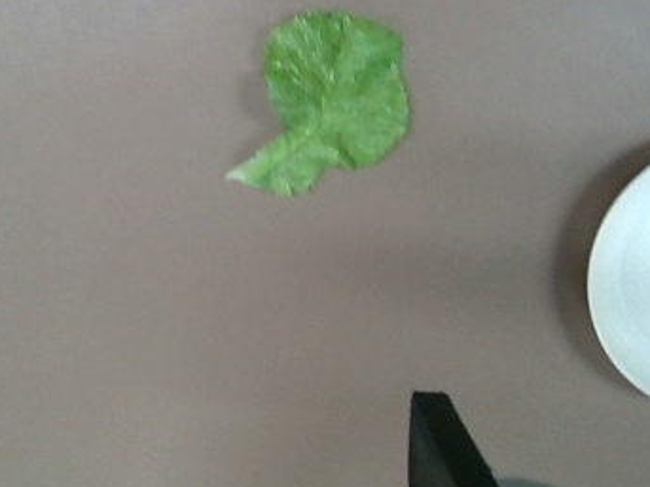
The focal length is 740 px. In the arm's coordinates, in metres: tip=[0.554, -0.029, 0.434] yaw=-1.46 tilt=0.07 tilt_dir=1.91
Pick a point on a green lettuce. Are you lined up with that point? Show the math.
Green lettuce: pixel (332, 63)
Going straight down, the gripper lands at: (263, 176)
Offset right in the picture ≈ 0.055 m
Offset up in the picture ≈ 0.090 m
Picture right, in the arm's axes = (cos(yaw), sin(yaw)) = (cos(-1.46), sin(-1.46)) = (0.111, -0.994)
Picture up, in the arm's axes = (-sin(yaw), cos(yaw)) = (0.994, 0.111)
Move = offset right × picture right + offset up × picture up = 0.055 × (0.111, -0.994) + 0.090 × (0.994, 0.111) = (0.096, -0.045) m
Target = tip + move = (0.554, -0.029) + (0.096, -0.045) = (0.650, -0.074) m
Length of the move = √(0.096² + (-0.045)²) = 0.106 m
Lined up (within 0.02 m)? 0.106 ≥ 0.02, so no
